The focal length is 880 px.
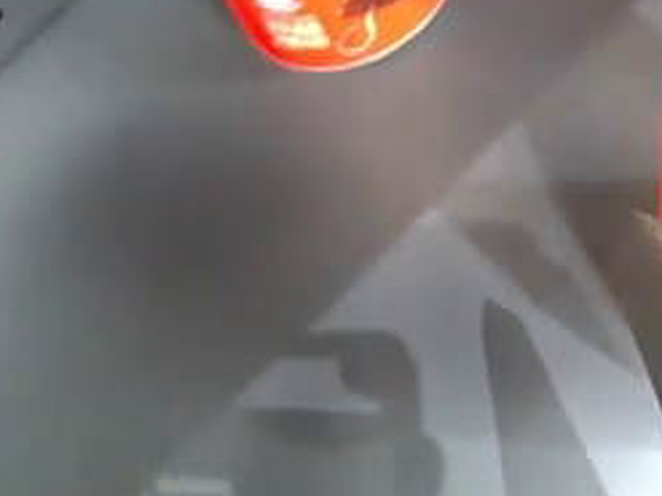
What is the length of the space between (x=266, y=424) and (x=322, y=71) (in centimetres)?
10.8

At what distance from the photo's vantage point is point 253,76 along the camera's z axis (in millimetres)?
272

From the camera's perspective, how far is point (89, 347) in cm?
24.3

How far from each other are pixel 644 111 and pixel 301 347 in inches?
4.22

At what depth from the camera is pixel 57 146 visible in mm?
278

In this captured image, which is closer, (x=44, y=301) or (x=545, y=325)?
(x=545, y=325)

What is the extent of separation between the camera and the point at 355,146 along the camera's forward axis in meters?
0.253

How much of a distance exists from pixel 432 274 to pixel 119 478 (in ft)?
0.318

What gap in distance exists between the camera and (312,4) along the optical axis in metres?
0.234

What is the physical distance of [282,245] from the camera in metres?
0.244

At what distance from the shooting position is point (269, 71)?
0.271 metres

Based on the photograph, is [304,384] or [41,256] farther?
[41,256]

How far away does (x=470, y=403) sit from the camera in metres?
0.212

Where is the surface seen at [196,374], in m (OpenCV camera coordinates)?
(-0.036, 0.034, 0.232)

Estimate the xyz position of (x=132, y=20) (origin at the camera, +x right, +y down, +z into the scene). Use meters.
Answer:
(-0.067, -0.077, 0.294)

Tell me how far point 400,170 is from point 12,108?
13.7 cm

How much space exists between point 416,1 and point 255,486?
0.455ft

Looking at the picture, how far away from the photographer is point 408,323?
22.5 centimetres

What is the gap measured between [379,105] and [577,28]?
57 millimetres

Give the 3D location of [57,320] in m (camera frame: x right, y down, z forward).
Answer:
(-0.080, 0.021, 0.249)
